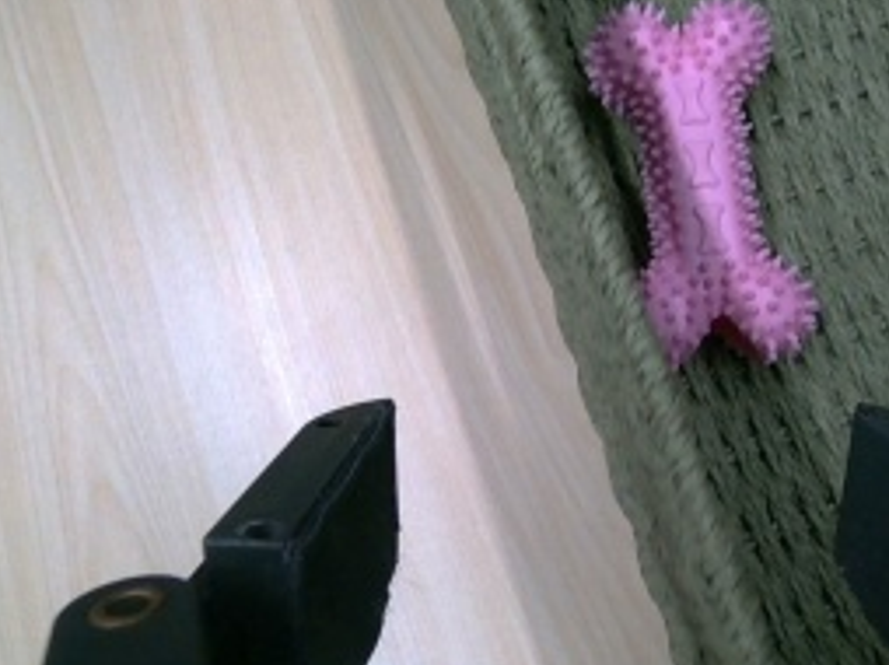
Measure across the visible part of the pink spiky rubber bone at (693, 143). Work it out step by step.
Actual span ≈ 9.7 cm
Opposite edges: (673, 22), (726, 329)
Span in the image = √((726 − 673)² + (329 − 22)²) = 312 px
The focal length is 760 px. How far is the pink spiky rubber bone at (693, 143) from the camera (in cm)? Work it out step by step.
Depth = focal length × actual span / span in the image = 760 × 9.7 / 312 = 23.6 cm
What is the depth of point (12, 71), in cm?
28.7
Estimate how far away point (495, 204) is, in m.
0.263
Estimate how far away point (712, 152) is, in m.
0.227
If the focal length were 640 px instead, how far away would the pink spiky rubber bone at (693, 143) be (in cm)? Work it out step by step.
Depth = focal length × actual span / span in the image = 640 × 9.7 / 312 = 19.9 cm
